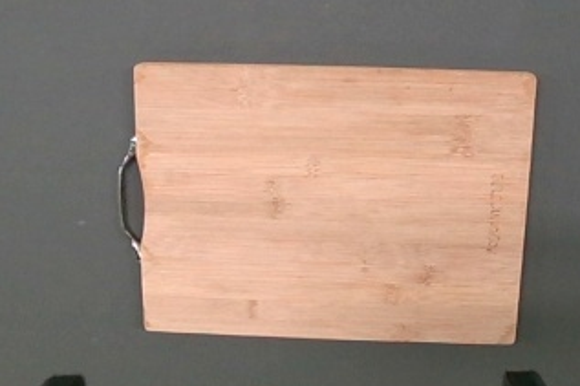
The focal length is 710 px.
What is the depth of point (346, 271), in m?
0.618
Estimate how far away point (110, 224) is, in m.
0.626
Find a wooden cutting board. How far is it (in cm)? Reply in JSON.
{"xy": [335, 203], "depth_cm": 60.5}
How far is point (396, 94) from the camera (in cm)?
58.3
